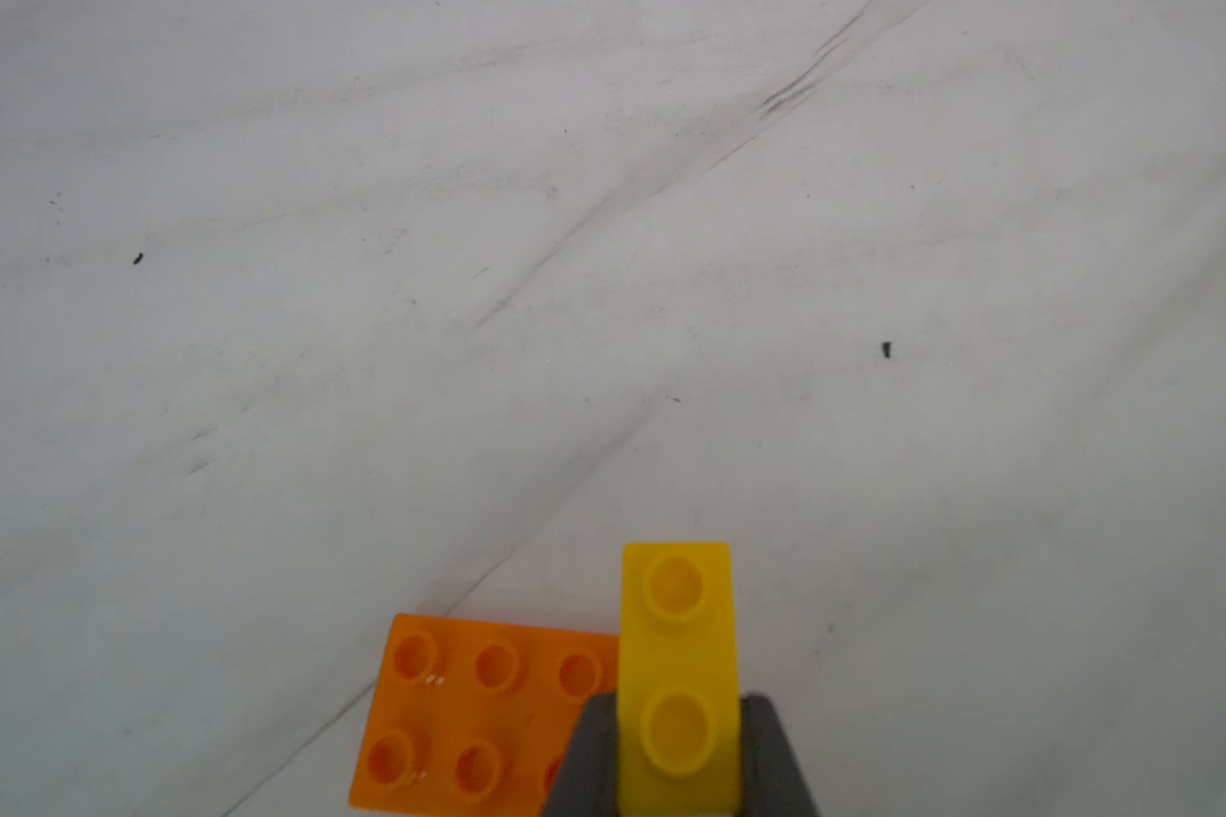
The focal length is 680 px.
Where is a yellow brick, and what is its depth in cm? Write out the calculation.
Position in the image: (674, 615)
Edge pixels: (618, 680), (737, 677)
Size in pixels = √((737 - 618)² + (680 - 677)²) = 119 px
True size ≈ 1.4 cm
Depth = focal length · true size / size in pixels = 680 · 1.4 / 119 = 8.0 cm
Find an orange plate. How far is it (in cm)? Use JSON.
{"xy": [479, 686], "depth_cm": 12.3}
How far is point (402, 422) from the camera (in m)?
0.165
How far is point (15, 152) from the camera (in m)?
0.207
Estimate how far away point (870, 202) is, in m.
0.191
